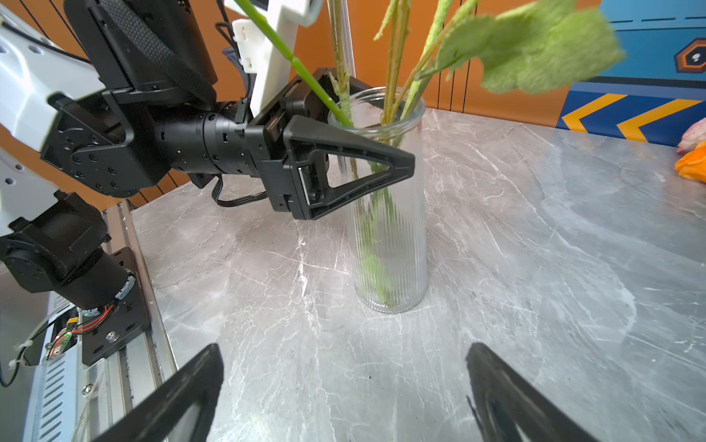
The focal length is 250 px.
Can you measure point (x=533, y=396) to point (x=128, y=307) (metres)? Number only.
0.449
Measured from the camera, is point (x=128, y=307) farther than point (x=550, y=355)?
Yes.
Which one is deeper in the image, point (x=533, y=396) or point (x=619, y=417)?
point (x=619, y=417)
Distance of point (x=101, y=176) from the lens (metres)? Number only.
0.197
